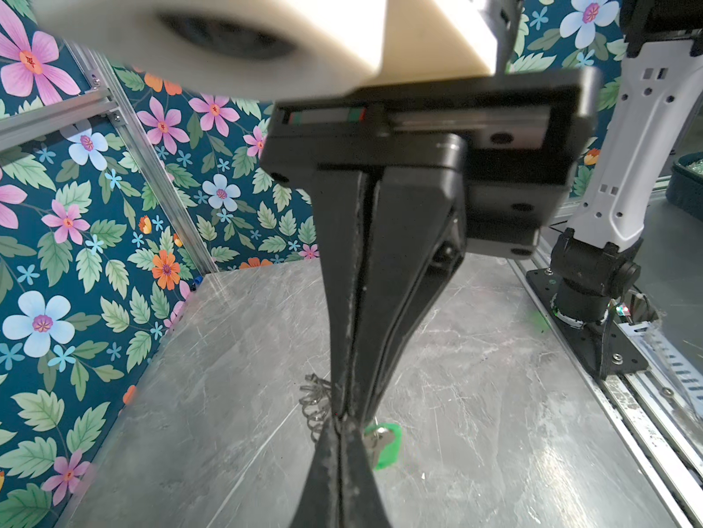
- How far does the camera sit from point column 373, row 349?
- In camera coordinates, point column 373, row 349 has a depth of 93mm.
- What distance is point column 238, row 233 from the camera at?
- Point column 238, row 233 lies at roughly 766mm from the camera.
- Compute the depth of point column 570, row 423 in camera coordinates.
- The depth of point column 570, row 423 is 372mm.
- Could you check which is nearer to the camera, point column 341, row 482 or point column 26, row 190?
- Between point column 26, row 190 and point column 341, row 482, the nearer to the camera turns out to be point column 341, row 482.
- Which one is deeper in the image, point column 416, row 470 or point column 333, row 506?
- Of the pair point column 333, row 506 and point column 416, row 470, the one farther out is point column 416, row 470.
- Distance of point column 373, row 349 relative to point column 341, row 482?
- Taking depth into account, point column 341, row 482 and point column 373, row 349 are 35mm apart.
